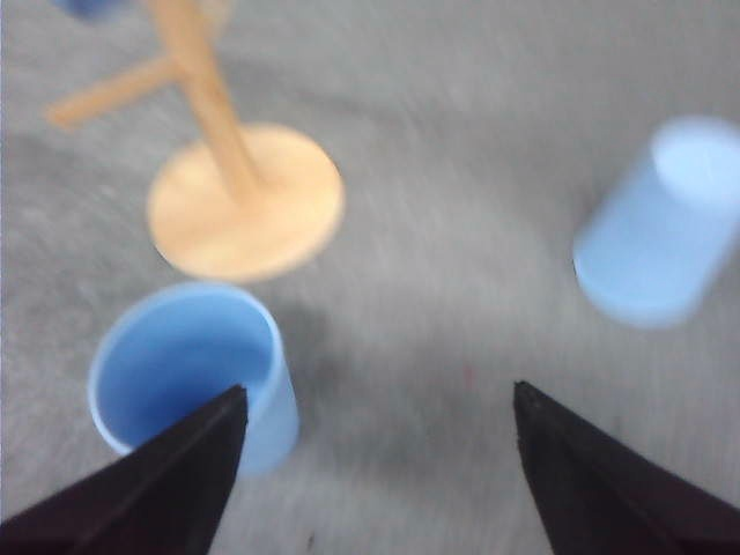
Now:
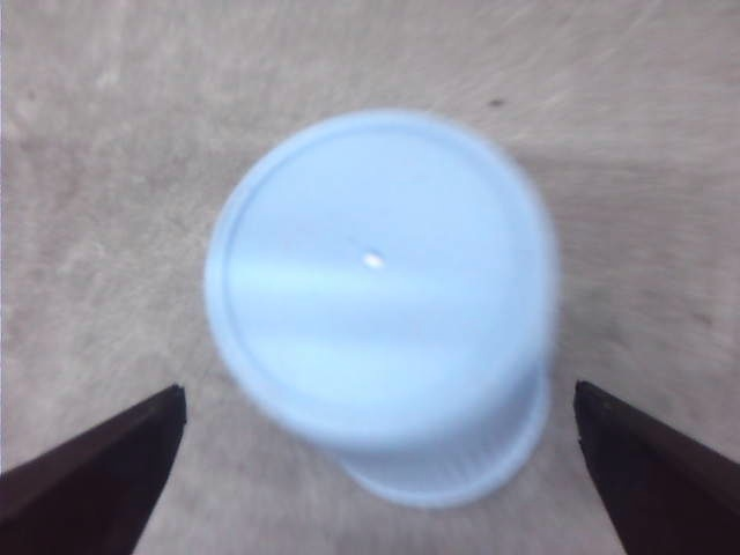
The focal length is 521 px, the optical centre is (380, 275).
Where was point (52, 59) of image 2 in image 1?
[422, 74]
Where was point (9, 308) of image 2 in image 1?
[402, 182]
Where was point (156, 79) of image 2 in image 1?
[483, 96]
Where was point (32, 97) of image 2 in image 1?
[411, 90]
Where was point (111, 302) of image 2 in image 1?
[459, 191]
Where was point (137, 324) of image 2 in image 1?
[473, 203]
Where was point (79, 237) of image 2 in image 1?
[440, 159]
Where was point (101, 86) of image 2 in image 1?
[451, 93]
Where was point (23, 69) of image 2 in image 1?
[404, 75]
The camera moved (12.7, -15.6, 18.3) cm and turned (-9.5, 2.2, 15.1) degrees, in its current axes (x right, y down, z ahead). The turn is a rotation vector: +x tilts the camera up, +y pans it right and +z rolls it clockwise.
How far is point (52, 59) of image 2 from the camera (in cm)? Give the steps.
Match in image 1: (422, 74)
Lens distortion: small
Without the rotation = (422, 74) rotated by (9.5, -2.2, -15.1) degrees = (335, -34)
Disparity in x = 335 - 52 = 283 px
Pixels from centre = 335 - 380 = -45 px
Depth = (focal length × move right - pixels from centre × move ahead) / disparity = (521 × 12.7 - (-45) × 18.3) / 283 = (6616.7 - (-823.5)) / 283 = 7440.2 / 283 = 26.3 cm
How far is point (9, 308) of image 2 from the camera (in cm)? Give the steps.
Match in image 1: (402, 182)
Lens distortion: small
Without the rotation = (402, 182) rotated by (9.5, -2.2, -15.1) degrees = (345, 90)
Disparity in x = 345 - 9 = 336 px
Pixels from centre = 345 - 380 = -35 px
Depth = (focal length × move right - pixels from centre × move ahead) / disparity = (521 × 12.7 - (-35) × 18.3) / 336 = (6616.7 - (-640.5)) / 336 = 7257.2 / 336 = 21.6 cm
